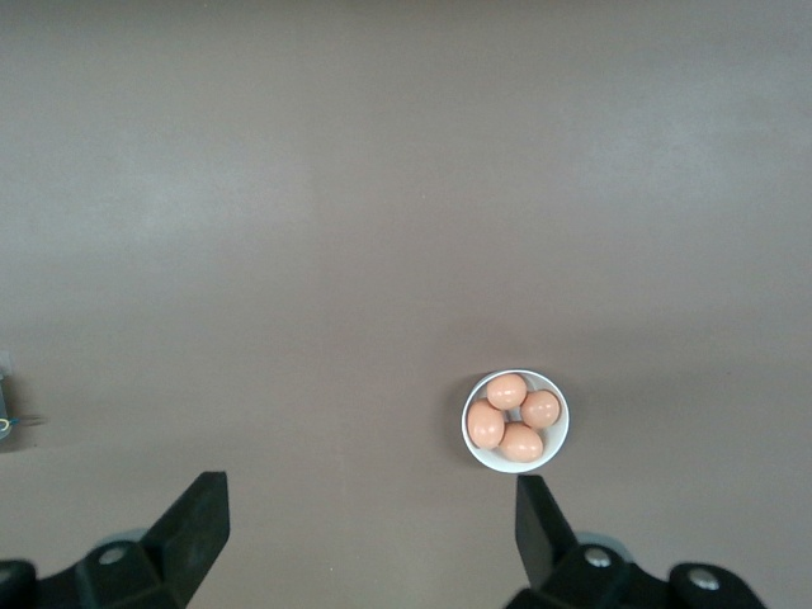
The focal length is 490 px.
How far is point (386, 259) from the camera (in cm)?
55.6
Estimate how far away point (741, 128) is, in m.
0.54
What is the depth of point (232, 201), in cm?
54.5
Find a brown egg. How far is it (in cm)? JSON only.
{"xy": [523, 447], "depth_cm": 52.3}
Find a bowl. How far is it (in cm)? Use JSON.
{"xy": [553, 434], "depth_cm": 53.7}
